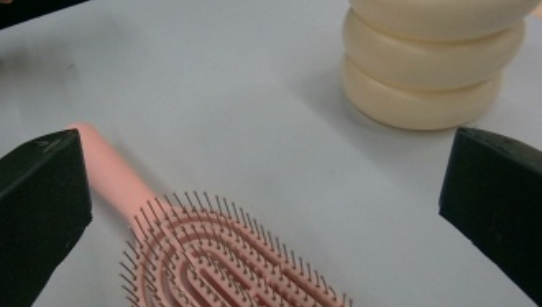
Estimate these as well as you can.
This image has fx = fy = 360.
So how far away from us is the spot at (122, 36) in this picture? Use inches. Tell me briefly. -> The depth is 14.4 in.
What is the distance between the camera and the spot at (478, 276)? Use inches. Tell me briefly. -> 7.0 in, roughly.
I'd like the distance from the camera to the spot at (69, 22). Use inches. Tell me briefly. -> The depth is 15.9 in.
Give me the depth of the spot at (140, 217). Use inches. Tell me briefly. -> 7.3 in from the camera.
